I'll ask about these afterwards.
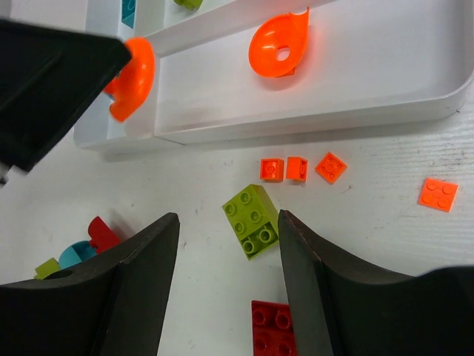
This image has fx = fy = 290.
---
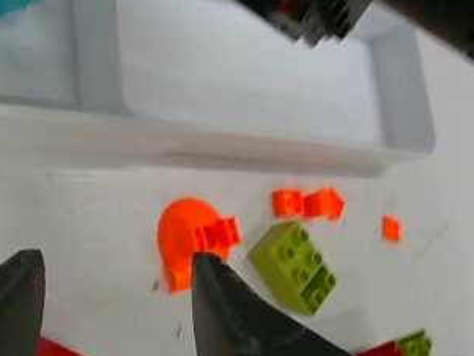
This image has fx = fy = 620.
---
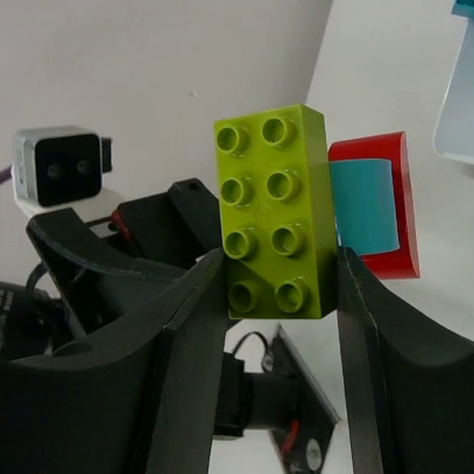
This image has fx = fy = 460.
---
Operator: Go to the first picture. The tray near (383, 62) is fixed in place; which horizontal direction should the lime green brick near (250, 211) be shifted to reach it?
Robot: right
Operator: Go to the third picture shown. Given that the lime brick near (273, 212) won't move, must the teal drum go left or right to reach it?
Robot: left
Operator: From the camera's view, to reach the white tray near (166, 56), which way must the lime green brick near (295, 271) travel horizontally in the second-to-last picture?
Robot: left
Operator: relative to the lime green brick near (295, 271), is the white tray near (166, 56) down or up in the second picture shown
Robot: up
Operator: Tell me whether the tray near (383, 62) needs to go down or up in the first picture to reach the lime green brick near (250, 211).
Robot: down
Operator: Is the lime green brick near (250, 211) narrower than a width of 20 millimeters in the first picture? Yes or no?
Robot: no
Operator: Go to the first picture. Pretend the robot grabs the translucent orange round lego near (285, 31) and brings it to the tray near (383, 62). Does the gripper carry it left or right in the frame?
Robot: right
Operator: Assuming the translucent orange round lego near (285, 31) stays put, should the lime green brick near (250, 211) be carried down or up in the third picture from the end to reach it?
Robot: up
